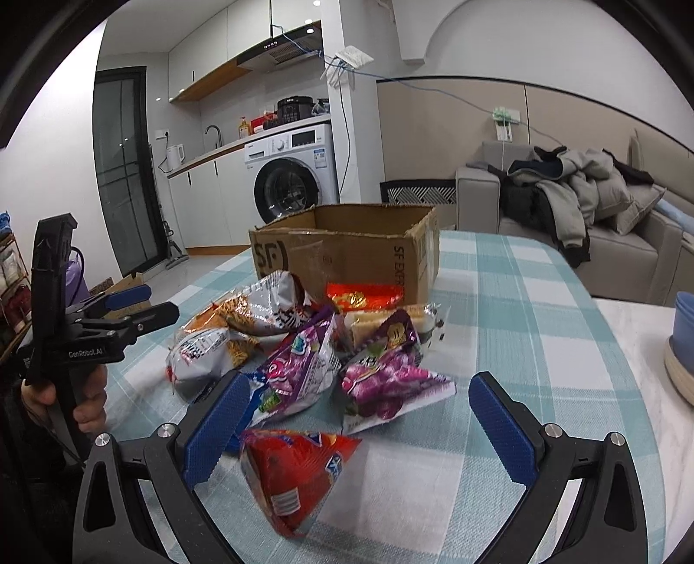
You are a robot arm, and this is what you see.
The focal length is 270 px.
**The red bag at (295, 469) is it farther from camera than the point at (228, 106)? True or false?**
false

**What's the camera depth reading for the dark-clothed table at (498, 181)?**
not in this picture

**Which object, the point at (210, 135) or the point at (436, 284), has more distance to the camera?**
the point at (210, 135)

